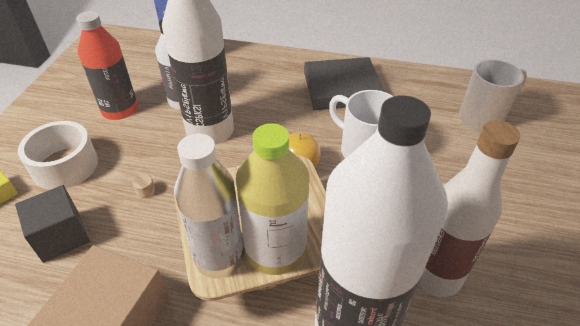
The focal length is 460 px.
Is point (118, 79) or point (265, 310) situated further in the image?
point (118, 79)

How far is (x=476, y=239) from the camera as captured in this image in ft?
1.47

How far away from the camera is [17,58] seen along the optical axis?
1.86 m

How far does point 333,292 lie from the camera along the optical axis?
0.39 m

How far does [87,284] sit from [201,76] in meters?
0.29

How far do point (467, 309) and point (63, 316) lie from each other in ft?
1.41

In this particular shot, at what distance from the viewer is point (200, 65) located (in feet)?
1.97

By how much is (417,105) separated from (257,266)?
26.6cm

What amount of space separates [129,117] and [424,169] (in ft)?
1.89

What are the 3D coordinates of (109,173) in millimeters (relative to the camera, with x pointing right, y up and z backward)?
(-261, -15, -665)

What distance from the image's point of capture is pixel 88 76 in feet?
2.27

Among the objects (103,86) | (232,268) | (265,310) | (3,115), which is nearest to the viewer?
(232,268)

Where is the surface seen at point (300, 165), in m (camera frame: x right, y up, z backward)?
(0.010, -0.002, -0.410)

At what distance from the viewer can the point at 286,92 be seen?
0.80 meters

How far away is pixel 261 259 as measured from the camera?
0.46m

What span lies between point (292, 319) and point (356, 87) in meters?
0.40

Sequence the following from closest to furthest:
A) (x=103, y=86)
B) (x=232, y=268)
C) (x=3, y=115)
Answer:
(x=232, y=268), (x=103, y=86), (x=3, y=115)

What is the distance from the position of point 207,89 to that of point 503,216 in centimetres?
43.2

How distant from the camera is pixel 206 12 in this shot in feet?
1.87

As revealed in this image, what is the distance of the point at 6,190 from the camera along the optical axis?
2.036 ft

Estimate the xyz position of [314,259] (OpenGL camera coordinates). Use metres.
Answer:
(0.027, -0.103, -0.493)

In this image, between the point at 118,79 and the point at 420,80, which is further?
the point at 420,80
